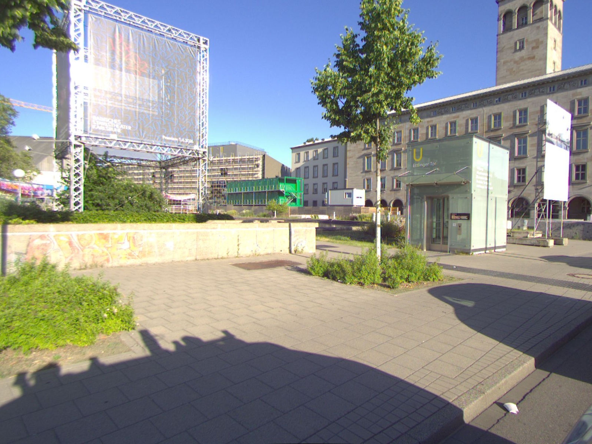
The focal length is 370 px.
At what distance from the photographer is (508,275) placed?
27.5 ft

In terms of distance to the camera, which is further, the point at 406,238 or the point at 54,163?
the point at 54,163

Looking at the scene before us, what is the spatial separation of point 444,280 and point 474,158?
6.94m

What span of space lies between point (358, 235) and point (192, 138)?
9072mm

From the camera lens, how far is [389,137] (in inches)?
316

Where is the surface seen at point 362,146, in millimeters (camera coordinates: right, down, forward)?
(13755, -14857, 74690)

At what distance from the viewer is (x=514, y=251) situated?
13793 millimetres

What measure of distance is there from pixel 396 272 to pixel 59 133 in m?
16.2

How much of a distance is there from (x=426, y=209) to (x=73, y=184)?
13.3 meters

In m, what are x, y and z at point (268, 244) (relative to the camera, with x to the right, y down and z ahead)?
(-0.82, 0.63, 10.99)

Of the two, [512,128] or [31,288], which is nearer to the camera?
[31,288]

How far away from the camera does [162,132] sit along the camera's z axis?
15543 millimetres

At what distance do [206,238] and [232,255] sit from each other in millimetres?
916

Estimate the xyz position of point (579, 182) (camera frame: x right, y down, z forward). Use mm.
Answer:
(37029, -5018, 46283)

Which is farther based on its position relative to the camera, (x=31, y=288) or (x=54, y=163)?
(x=54, y=163)

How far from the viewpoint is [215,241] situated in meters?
9.91

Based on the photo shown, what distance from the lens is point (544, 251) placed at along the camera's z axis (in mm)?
14148

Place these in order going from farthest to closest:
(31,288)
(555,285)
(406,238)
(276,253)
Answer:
(406,238) → (276,253) → (555,285) → (31,288)

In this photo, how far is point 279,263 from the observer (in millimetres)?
9260

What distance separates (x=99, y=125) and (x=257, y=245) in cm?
812

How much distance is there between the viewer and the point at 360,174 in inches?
2965

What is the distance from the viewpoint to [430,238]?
14.6 meters

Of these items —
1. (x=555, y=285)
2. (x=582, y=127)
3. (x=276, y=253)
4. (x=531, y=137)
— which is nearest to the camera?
(x=555, y=285)
